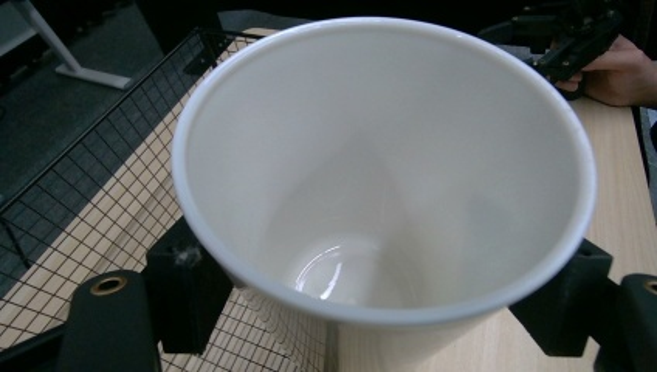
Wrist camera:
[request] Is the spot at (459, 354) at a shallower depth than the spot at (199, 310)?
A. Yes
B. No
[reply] B.
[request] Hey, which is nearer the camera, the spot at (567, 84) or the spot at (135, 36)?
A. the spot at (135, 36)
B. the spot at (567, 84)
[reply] B.
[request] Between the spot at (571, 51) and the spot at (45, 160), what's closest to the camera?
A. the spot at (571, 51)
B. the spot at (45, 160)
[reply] A.
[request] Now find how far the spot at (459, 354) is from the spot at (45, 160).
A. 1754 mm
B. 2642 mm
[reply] A.
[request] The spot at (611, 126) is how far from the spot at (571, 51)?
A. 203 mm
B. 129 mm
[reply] B.
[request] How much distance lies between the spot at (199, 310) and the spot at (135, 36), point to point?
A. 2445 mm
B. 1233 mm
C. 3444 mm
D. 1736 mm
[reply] A.
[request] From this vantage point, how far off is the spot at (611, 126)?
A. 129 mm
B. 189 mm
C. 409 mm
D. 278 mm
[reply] C.
